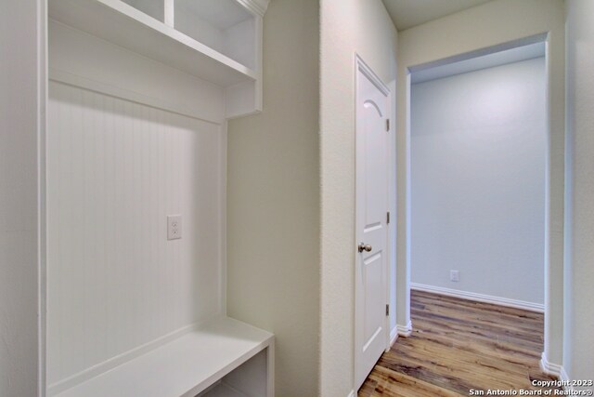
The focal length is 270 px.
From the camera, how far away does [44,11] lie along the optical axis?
2.19 feet

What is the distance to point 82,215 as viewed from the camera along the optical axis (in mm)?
1141

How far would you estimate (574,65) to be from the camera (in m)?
1.68

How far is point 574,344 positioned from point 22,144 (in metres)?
2.73

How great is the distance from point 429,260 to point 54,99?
381 centimetres

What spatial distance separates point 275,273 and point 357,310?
592mm

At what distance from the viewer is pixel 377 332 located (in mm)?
2012

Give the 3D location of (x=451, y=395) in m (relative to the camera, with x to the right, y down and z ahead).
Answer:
(0.98, 1.24, 1.70)

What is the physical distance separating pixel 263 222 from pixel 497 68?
3366mm

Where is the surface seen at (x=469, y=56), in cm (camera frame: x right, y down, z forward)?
(144, -119, 225)

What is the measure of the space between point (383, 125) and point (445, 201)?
1.81 meters

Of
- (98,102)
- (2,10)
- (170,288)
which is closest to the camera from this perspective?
(2,10)

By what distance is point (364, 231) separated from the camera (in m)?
1.78

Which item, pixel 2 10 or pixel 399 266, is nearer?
pixel 2 10

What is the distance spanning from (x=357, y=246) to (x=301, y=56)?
1119 mm

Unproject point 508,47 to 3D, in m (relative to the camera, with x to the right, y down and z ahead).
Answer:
(1.66, -1.18, 2.11)

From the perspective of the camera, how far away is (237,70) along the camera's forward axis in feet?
4.67

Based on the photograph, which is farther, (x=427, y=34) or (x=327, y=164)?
(x=427, y=34)

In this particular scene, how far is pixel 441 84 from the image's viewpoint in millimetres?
3400

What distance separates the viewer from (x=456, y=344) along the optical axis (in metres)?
2.28

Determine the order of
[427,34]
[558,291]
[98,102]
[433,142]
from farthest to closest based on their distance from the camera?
[433,142] > [427,34] > [558,291] > [98,102]

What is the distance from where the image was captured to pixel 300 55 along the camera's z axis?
1386 mm

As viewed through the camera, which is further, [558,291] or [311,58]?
[558,291]
